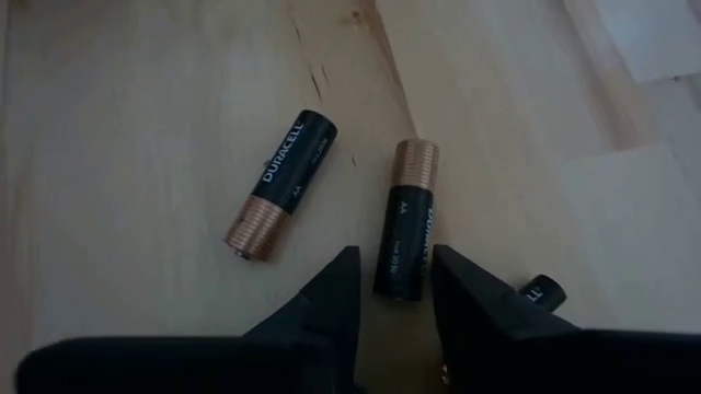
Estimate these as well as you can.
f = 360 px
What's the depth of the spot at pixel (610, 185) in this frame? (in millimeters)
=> 125
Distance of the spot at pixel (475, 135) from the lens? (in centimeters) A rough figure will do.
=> 13
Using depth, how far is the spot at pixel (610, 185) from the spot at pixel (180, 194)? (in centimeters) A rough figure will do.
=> 15
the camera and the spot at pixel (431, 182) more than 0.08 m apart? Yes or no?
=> Yes
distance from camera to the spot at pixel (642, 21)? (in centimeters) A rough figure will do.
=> 15
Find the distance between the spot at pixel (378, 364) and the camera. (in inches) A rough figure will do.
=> 4
